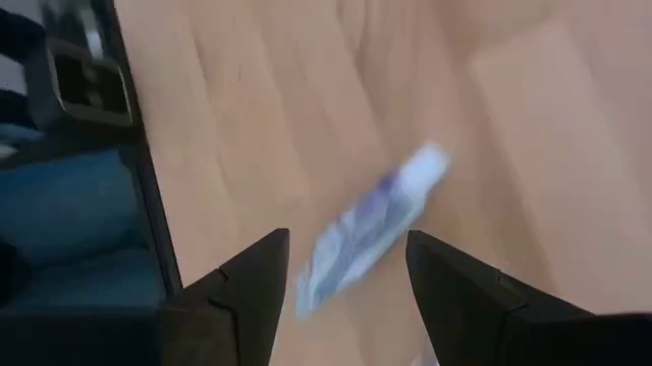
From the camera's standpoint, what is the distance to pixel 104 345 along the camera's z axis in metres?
0.034

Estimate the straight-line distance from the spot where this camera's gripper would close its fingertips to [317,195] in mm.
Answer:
79

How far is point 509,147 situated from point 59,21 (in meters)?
0.287

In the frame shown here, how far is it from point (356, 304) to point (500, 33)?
154 millimetres

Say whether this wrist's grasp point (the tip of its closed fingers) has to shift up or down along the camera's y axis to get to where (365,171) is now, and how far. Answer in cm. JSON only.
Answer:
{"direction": "up", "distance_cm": 2.6}

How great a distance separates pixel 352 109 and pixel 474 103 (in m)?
0.061

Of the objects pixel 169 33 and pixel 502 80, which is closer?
pixel 502 80

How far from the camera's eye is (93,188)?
426 millimetres

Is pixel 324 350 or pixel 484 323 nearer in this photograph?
pixel 484 323

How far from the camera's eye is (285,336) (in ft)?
0.623

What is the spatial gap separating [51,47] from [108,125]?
0.166 ft

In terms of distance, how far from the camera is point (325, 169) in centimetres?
18.5

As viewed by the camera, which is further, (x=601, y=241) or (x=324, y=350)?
(x=324, y=350)

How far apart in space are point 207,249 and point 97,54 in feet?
0.513

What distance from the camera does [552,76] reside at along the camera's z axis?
0.490 ft

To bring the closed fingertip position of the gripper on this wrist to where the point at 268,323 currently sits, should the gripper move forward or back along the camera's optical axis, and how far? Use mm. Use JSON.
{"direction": "back", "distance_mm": 27}

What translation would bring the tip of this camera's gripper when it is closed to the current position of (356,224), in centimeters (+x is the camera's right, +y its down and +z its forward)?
(0.5, 0.0, 4.9)

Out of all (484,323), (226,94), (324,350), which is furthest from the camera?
(226,94)

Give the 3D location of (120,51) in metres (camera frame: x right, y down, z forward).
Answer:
(-0.148, -0.098, 0.240)

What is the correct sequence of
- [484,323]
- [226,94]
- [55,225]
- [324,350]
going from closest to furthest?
1. [484,323]
2. [324,350]
3. [226,94]
4. [55,225]

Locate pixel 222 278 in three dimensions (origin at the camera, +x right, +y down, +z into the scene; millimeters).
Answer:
(-21, 20, 70)

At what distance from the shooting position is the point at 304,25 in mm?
192

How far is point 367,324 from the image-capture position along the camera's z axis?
17.4cm

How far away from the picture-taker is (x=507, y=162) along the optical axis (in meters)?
0.154

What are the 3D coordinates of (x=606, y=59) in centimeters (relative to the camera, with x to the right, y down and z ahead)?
(12.3, -5.5, 14.3)

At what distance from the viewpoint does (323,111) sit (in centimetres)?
18.6
